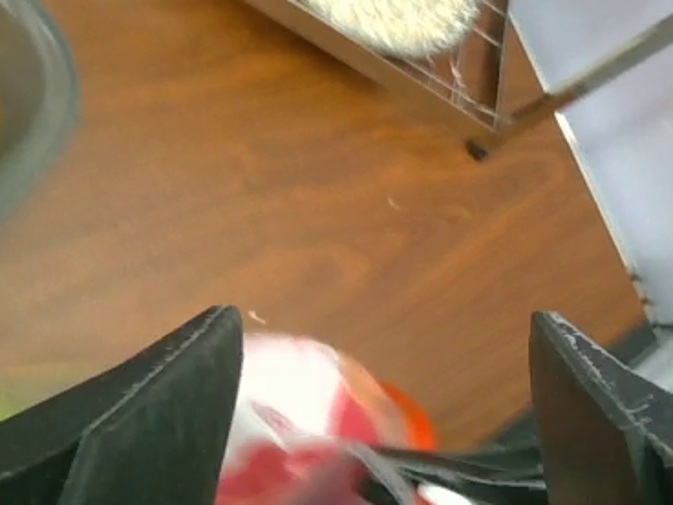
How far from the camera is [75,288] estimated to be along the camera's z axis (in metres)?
0.44

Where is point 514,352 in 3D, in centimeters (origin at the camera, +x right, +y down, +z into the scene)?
(15.8, 8.8, 62.2)

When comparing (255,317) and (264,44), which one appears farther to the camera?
(264,44)

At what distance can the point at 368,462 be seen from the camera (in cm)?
21.0

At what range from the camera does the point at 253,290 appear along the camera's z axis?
1.659 feet

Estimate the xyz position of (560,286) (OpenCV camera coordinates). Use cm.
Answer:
(22.0, 3.3, 68.3)

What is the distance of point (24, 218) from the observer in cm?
44.0

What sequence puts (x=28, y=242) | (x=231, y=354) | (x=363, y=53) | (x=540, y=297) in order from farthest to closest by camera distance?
(x=540, y=297) > (x=363, y=53) > (x=28, y=242) > (x=231, y=354)

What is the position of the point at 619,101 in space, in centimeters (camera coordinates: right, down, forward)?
(32.1, -17.1, 77.2)

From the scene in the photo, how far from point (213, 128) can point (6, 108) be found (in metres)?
0.15

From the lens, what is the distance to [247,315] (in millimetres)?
497

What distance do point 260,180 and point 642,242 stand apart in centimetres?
47.9

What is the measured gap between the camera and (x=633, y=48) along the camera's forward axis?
52.4cm

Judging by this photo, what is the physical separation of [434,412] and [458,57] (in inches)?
13.50

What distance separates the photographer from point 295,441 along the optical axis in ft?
0.67

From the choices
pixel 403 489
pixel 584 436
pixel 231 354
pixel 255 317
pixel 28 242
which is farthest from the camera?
pixel 255 317

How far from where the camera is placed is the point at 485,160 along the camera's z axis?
0.68 meters

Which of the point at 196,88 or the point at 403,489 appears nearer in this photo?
the point at 403,489

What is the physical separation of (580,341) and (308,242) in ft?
1.40

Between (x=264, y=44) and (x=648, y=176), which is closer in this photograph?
(x=264, y=44)

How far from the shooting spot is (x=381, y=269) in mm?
570

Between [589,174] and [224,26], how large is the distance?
0.45 m

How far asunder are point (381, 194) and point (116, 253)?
0.22 meters
